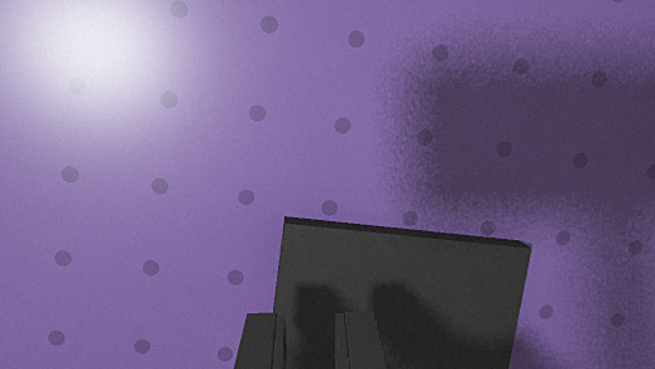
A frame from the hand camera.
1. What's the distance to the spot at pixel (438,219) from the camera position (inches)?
Depth: 6.6 inches.
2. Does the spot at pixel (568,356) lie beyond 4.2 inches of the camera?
Yes
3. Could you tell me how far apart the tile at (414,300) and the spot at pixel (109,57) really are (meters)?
Around 0.116 meters.
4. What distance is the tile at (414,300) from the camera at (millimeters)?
Somewhere near 162 millimeters.
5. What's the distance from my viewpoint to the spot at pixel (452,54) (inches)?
Approximately 6.2 inches.
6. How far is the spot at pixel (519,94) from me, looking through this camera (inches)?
I'd say 6.4 inches.
